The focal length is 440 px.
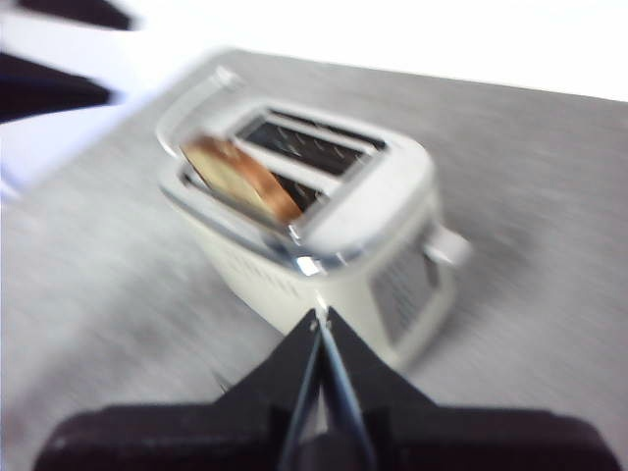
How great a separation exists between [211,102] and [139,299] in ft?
1.579

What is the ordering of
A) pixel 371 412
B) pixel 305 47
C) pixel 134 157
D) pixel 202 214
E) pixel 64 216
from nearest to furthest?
pixel 371 412
pixel 202 214
pixel 64 216
pixel 134 157
pixel 305 47

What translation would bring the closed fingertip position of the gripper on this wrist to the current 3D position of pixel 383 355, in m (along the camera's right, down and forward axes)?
(0.050, 0.072, 0.246)

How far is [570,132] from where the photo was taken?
1.834 feet

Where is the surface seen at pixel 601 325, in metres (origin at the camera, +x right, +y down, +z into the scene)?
(0.247, 0.080, 0.391)

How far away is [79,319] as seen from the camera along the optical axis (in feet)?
1.888

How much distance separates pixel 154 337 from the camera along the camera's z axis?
1.714 ft

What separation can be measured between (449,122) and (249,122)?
335 mm

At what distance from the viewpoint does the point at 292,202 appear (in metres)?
0.341

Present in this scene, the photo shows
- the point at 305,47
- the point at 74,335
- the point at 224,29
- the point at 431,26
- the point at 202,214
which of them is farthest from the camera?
the point at 224,29

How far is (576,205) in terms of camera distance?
0.484 metres

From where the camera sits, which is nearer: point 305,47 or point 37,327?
point 37,327

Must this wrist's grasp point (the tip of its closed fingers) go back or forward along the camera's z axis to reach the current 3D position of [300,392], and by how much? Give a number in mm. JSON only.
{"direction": "back", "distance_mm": 39}

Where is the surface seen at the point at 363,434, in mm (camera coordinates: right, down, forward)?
(7, 33, 73)

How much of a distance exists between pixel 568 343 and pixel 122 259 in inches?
22.05

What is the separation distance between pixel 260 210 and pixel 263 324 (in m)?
0.195

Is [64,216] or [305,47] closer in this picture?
[64,216]

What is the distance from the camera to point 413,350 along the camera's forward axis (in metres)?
0.397

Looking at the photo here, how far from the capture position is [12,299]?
2.098 ft

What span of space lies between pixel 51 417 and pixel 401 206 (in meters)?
0.453

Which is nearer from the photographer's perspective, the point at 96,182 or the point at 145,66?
the point at 96,182

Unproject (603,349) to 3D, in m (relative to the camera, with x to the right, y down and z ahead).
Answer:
(0.240, 0.098, 0.377)

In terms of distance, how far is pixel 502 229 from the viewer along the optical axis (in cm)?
49.1

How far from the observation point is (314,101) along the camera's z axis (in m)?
0.790

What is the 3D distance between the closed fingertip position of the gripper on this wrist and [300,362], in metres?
0.029

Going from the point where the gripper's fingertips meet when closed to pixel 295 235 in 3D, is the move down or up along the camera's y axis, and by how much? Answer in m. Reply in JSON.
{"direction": "up", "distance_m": 0.028}

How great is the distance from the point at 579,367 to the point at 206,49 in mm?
999
